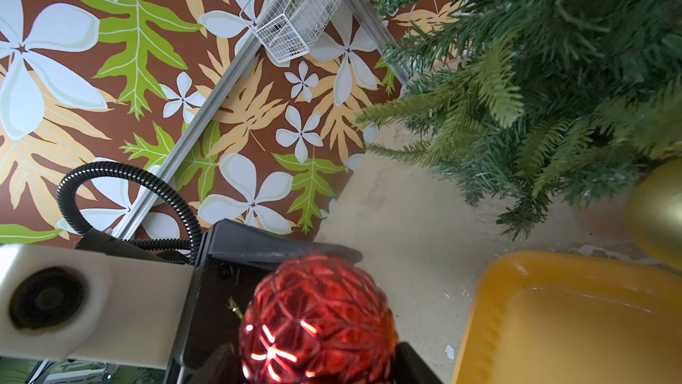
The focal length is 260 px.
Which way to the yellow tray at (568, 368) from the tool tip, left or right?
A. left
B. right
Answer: B. right
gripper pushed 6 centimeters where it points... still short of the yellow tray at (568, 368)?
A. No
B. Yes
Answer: B. Yes
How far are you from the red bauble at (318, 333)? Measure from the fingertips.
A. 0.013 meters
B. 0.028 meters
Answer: B. 0.028 meters
